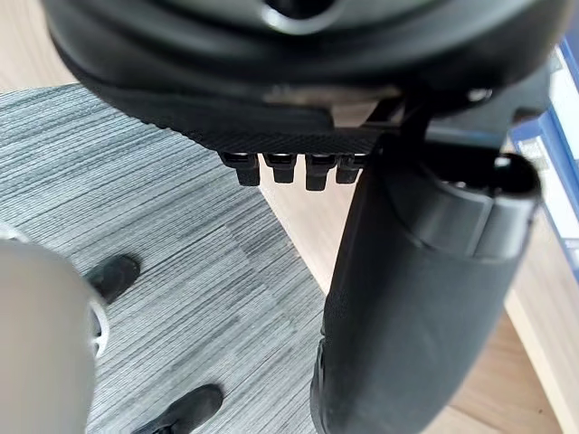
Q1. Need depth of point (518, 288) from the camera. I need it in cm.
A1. Roughly 27.2 centimetres from the viewpoint.

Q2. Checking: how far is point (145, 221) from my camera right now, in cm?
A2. 55.1 centimetres, roughly.

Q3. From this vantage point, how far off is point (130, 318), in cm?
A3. That's 52.7 centimetres.

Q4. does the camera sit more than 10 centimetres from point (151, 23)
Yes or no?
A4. No.

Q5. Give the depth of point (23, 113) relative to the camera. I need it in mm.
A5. Close to 481 millimetres.

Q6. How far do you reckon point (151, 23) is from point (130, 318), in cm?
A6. approx 61.4 centimetres

